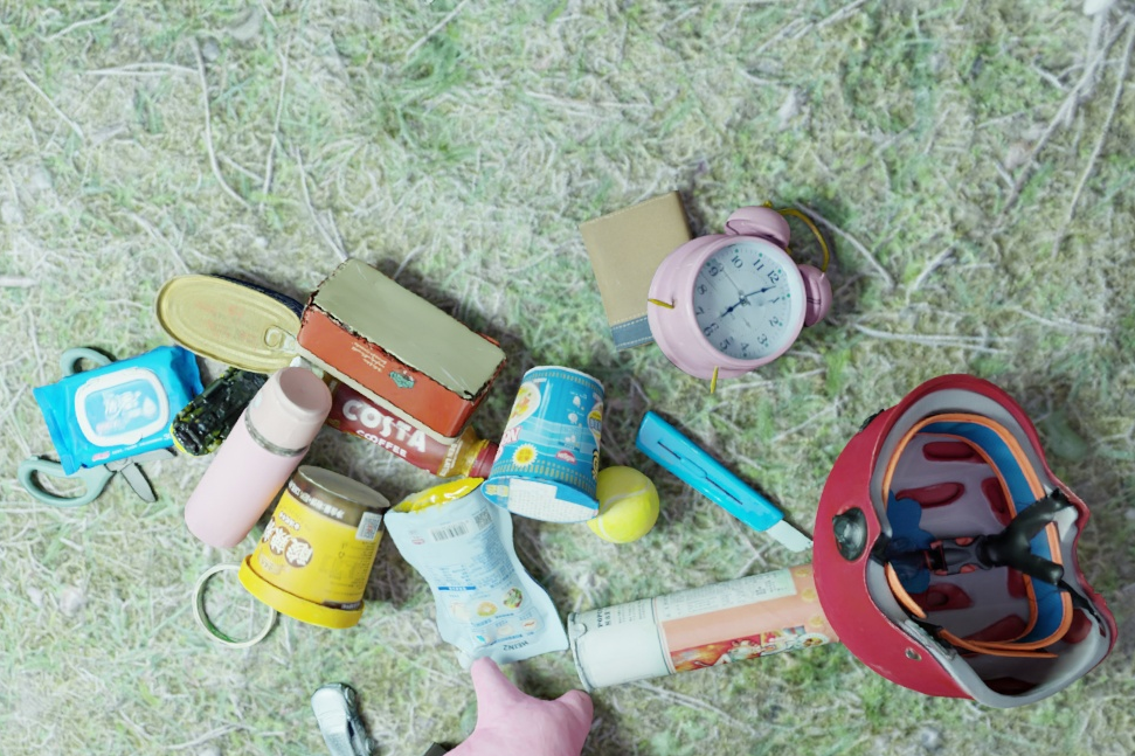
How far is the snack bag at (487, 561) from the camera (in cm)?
95.8
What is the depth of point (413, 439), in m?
0.926
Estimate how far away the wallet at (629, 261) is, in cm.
89.5
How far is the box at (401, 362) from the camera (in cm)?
91.7
